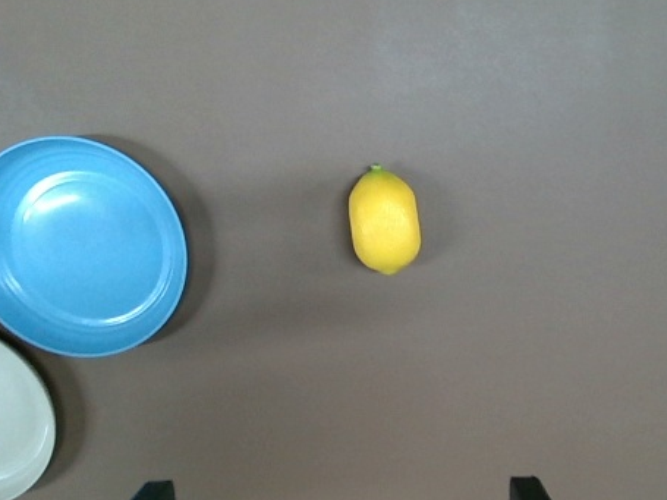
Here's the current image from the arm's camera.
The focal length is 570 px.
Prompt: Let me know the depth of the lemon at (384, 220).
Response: 18.1 inches.

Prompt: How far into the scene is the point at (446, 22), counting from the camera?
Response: 18.9 inches.

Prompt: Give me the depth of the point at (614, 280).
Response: 20.2 inches.

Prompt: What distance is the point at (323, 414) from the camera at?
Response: 22.2 inches.

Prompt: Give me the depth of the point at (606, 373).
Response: 21.0 inches.

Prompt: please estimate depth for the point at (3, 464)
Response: 23.0 inches.

